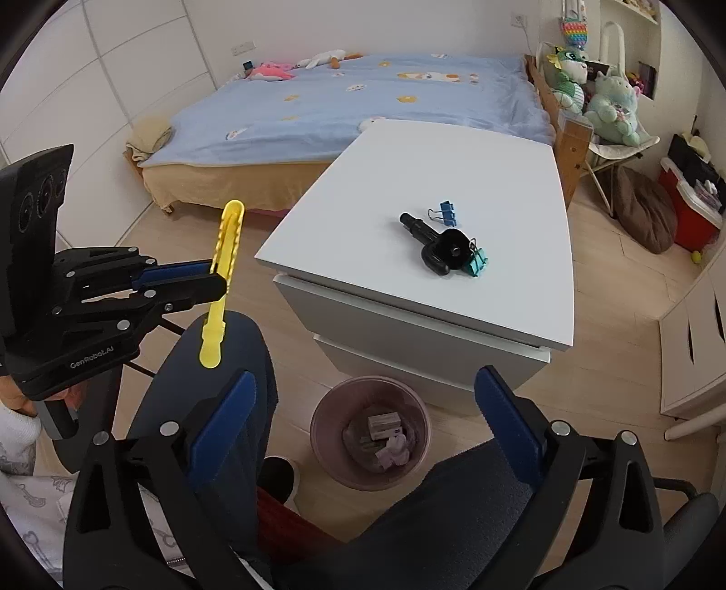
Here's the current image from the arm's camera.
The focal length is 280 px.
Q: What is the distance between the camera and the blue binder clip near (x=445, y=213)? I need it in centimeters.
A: I'd estimate 27.8 cm.
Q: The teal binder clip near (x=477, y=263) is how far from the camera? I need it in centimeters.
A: About 24.1 cm from the camera.
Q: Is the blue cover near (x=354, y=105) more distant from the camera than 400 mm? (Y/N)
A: Y.
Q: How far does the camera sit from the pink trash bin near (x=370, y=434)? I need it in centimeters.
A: Roughly 57.8 cm.
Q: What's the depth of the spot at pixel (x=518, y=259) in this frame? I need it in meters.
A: Around 0.248 m.
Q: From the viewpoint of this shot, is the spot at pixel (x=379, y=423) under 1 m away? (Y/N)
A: Y.
